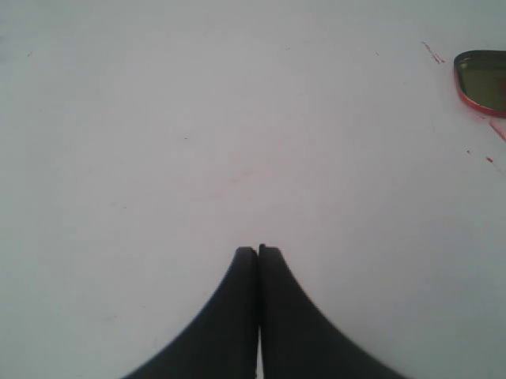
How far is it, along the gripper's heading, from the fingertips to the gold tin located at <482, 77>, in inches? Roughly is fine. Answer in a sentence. Depth-wise, along the approach, the gold tin located at <482, 77> lies in front of the fingers by 11 in.
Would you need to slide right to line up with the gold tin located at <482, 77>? Yes
